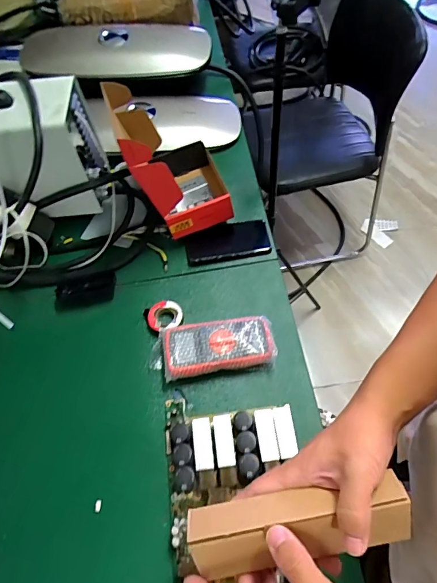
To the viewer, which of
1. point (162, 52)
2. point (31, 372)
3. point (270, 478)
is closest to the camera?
point (270, 478)

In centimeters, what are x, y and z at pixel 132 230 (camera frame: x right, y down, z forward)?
(-17.5, -12.4, 84.7)

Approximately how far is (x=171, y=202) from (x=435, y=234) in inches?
56.22

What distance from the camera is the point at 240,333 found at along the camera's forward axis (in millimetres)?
689

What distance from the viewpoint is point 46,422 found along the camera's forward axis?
28.01 inches

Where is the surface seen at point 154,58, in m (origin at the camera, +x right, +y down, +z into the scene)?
(-0.160, -0.581, 1.028)

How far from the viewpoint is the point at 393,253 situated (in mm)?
1677

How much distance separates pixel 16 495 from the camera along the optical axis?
0.641 meters

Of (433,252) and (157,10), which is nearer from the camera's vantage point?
(157,10)

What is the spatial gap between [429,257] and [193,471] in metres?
1.452

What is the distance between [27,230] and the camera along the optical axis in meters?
0.778

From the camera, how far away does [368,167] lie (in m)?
1.334

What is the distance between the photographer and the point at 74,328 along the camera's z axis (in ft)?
2.518

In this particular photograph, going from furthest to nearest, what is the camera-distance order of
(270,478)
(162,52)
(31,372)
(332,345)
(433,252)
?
1. (433,252)
2. (332,345)
3. (162,52)
4. (31,372)
5. (270,478)

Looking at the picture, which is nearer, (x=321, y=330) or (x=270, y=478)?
(x=270, y=478)

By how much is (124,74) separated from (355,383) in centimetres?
116.8

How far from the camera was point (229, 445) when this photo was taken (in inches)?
23.75

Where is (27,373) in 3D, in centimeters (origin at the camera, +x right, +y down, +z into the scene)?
(-34.5, 14.9, 74.7)

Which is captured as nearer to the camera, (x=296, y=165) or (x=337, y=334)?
(x=296, y=165)

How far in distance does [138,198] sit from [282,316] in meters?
0.387

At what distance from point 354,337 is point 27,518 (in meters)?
1.213

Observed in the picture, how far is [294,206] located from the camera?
1.746m

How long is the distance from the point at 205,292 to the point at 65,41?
74.0 cm
